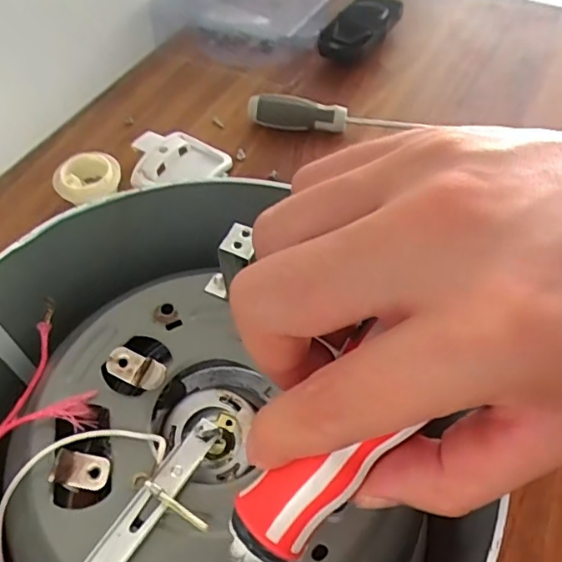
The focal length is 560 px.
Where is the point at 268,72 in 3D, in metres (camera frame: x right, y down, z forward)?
(-0.014, -0.229, 0.615)

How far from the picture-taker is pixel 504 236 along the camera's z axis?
0.120m

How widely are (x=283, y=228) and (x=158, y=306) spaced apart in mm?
110

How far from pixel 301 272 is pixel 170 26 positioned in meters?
0.569

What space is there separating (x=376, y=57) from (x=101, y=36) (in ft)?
1.002

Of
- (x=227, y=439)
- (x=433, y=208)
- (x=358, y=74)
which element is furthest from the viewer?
(x=358, y=74)

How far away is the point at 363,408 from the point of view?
5.15 inches

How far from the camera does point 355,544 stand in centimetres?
18.5

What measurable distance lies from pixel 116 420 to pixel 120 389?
13 millimetres

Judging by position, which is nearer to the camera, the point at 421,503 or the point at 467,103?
the point at 421,503

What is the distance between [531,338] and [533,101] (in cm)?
52.9

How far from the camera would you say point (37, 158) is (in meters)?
0.523

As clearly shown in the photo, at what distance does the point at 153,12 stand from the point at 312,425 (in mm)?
591

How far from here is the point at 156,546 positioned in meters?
0.188

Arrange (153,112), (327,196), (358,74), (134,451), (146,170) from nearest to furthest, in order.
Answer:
(327,196) < (134,451) < (146,170) < (153,112) < (358,74)

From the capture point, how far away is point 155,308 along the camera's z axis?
0.240 meters

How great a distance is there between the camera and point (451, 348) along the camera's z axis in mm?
117

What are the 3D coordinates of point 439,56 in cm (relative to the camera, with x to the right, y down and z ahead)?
(17.6, -25.0, 62.4)

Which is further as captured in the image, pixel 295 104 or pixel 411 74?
pixel 411 74

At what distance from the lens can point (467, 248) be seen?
0.394ft

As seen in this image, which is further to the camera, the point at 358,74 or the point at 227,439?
the point at 358,74

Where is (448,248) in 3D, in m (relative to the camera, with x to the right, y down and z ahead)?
(0.036, -0.007, 0.121)

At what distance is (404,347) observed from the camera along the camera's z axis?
0.125 meters
